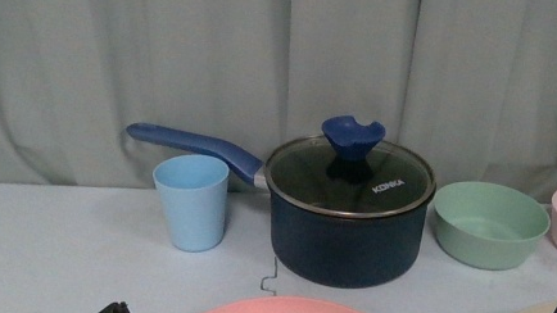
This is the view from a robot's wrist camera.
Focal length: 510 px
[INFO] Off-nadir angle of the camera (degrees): 63
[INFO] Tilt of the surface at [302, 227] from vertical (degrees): 6
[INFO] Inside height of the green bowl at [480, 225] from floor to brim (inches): 1.7
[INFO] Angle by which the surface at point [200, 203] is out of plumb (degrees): 10
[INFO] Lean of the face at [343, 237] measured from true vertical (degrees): 6
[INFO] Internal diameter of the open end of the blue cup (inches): 2.8
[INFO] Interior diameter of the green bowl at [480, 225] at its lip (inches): 4.5
